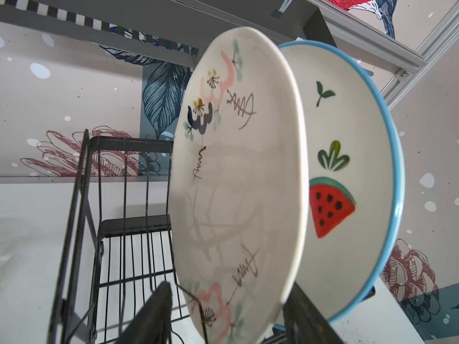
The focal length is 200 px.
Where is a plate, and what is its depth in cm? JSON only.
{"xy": [355, 155], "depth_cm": 11.0}
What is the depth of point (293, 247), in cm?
7.8
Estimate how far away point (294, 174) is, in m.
0.081
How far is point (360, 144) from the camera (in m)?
0.106
